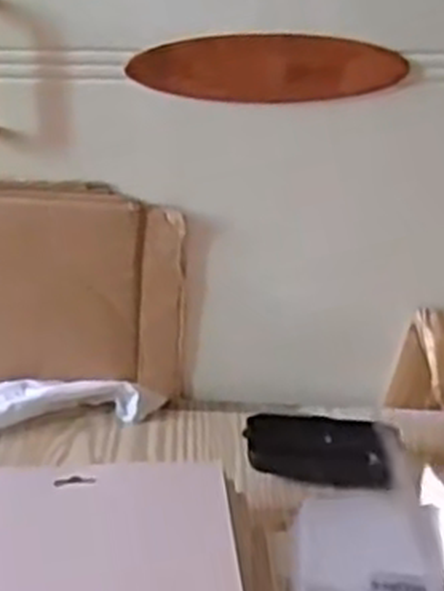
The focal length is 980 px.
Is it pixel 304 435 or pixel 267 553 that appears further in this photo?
pixel 304 435

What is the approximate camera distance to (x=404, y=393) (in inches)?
31.74

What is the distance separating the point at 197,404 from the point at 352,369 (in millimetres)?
131

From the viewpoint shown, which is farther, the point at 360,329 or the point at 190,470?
the point at 360,329

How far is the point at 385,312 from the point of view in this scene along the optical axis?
81.6cm

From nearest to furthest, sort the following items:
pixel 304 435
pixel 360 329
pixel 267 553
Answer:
pixel 267 553 → pixel 304 435 → pixel 360 329

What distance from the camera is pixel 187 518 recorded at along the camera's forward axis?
2.071 feet

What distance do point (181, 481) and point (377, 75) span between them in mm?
308

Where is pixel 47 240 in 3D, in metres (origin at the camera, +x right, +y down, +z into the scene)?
(-0.132, -0.042, 0.737)

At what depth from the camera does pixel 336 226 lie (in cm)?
80.6

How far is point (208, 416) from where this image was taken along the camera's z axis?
2.595 feet

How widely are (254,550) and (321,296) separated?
0.788 feet

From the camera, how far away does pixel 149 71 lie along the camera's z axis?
67.6cm

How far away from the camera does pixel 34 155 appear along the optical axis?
28.17 inches

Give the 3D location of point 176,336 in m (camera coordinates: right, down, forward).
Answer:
(-0.037, 0.032, 0.794)

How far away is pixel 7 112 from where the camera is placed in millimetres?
684

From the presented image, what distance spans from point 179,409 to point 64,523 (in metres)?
0.19

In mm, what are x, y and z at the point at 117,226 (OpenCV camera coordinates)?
(-79, -52, 733)

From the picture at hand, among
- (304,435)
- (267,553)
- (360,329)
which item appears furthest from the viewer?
(360,329)

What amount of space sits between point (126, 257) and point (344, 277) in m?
0.19

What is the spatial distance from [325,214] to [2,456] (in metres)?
0.32

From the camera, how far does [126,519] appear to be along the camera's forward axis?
631mm
